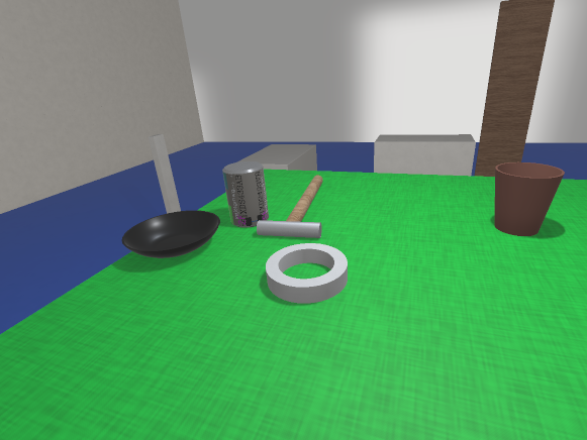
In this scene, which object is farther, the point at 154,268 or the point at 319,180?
the point at 319,180

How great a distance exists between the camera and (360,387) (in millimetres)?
293

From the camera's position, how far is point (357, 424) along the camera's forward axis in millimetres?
263

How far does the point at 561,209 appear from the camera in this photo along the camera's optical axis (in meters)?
0.590

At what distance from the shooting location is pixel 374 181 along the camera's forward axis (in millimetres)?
816

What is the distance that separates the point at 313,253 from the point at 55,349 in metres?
0.325

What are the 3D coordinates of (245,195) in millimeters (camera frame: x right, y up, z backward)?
(-87, 44, -590)

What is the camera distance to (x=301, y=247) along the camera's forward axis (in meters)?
0.484

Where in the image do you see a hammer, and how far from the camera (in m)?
(295, 217), 0.587 m

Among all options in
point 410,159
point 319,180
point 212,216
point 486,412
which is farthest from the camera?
point 410,159

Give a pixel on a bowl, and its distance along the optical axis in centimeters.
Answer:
[172, 233], 60.8 centimeters

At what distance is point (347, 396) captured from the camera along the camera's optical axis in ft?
0.940

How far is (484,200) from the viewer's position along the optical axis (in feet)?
2.147

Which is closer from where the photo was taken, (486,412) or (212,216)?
(486,412)

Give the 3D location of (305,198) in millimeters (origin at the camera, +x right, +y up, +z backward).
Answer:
(25, 44, -670)

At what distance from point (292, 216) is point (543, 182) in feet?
1.258

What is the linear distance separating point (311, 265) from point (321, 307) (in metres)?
0.094

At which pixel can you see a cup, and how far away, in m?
(523,196), 0.481 m

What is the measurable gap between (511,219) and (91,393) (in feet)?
1.926

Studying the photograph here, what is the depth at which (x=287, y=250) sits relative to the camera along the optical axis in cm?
47.9
